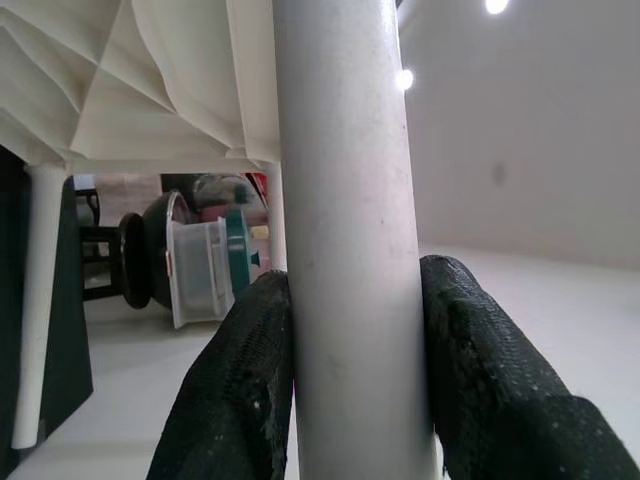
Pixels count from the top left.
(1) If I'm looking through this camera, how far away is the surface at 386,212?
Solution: 79 mm.
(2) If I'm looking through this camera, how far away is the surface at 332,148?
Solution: 80 mm.
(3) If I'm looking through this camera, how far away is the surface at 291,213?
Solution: 84 mm.
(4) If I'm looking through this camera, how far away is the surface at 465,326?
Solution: 66 mm.
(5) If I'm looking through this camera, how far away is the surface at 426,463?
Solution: 76 mm.
